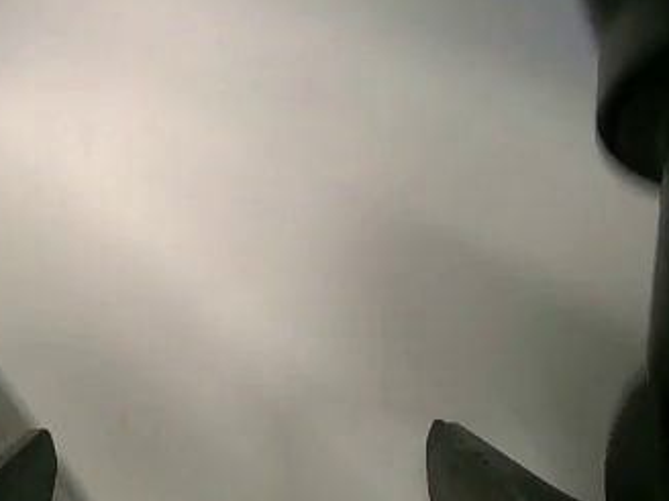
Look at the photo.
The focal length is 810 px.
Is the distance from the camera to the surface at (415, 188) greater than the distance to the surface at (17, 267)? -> no
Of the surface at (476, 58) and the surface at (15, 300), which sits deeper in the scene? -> the surface at (15, 300)
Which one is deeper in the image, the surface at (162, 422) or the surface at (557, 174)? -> the surface at (162, 422)
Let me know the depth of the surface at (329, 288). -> 19.5 cm
